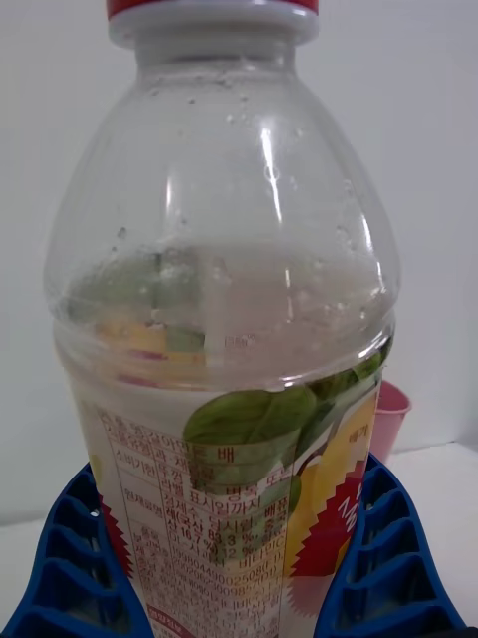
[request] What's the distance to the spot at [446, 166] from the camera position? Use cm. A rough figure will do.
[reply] The camera is 61 centimetres from the spot at [446, 166].
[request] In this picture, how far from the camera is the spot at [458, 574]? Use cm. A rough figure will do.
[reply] Its depth is about 55 centimetres.
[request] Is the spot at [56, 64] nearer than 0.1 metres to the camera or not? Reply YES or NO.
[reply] NO
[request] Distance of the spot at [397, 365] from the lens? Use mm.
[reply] Somewhere near 736 millimetres.
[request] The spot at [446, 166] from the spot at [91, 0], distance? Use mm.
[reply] About 537 millimetres.
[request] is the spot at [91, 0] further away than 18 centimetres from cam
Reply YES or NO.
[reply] YES
